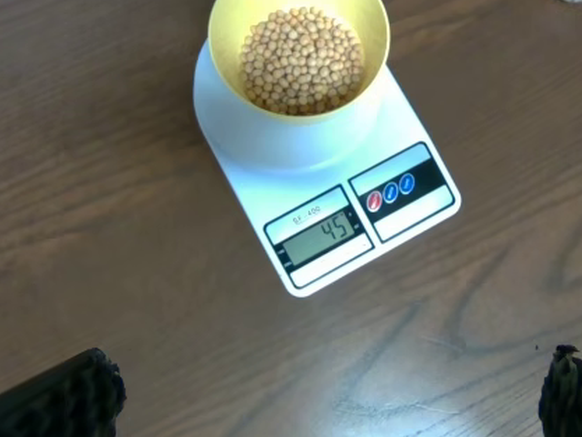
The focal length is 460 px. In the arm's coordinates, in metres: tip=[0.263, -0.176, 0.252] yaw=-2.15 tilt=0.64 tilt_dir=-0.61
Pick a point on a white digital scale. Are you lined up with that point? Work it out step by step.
White digital scale: pixel (339, 208)
Spot straight below the gripper: (324, 327)
Gap right in the image: about 0.010 m
Gap up in the image: about 0.088 m
Image right, in the arm's axes = (cos(yaw), sin(yaw)) = (cos(-2.15), sin(-2.15)) = (-0.547, -0.837)
Image up, in the arm's axes = (-sin(yaw), cos(yaw)) = (0.837, -0.547)
Move = gap right * image right + gap up * image up = 0.010 * (-0.547, -0.837) + 0.088 * (0.837, -0.547) = (0.068, -0.057) m
Goal = tip + move = (0.263, -0.176) + (0.068, -0.057) = (0.331, -0.233) m
Length of the move = sqrt(0.068^2 + (-0.057)^2) = 0.089 m
Lined up (within 0.02 m)? 0.089 >= 0.02, so no
